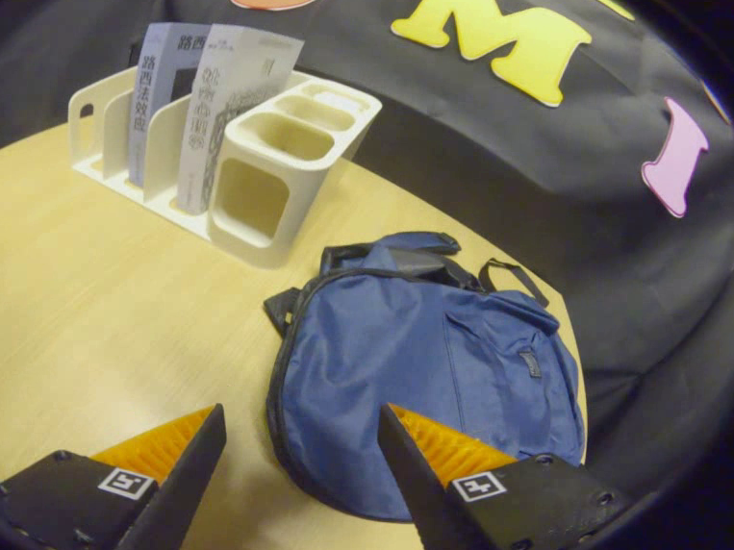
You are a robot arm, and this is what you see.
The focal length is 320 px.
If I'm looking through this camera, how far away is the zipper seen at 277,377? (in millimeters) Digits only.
244
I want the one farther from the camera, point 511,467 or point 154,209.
point 154,209
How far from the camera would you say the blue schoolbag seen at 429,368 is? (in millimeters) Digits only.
307
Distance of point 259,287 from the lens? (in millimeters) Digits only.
328
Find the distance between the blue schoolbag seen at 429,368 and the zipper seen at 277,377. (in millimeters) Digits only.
153
